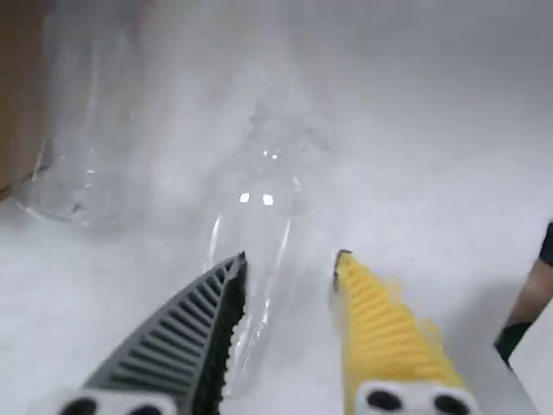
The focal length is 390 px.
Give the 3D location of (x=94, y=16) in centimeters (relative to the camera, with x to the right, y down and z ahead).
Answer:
(-6.6, -7.0, 14.1)

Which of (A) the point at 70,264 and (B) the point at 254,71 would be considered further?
(A) the point at 70,264

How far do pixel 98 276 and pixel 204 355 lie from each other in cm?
12.3

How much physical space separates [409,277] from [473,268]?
0.027 m

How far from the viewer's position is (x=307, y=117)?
0.496ft

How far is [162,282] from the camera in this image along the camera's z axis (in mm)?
188

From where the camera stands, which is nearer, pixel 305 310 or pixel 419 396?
pixel 419 396

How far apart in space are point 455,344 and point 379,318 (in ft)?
0.325

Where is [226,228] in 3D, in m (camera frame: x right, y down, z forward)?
(-0.023, 0.008, 0.173)

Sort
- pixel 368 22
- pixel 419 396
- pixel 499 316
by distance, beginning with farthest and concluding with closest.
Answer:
pixel 499 316 → pixel 368 22 → pixel 419 396

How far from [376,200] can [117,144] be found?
110 millimetres

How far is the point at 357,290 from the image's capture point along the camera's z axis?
12.3 cm

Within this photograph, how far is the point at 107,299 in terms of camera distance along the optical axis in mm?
196

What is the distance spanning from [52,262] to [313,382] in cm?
14.3

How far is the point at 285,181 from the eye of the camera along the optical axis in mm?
162

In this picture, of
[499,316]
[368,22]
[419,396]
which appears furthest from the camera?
[499,316]

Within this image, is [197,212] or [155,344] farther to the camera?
[197,212]

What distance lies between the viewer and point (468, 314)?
179 mm

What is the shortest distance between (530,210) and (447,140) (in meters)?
0.046

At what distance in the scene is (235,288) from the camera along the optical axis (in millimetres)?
118

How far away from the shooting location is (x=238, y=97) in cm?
15.0

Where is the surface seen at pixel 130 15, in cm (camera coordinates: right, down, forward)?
(-5.3, -6.9, 14.1)

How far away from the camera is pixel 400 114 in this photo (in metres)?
0.149
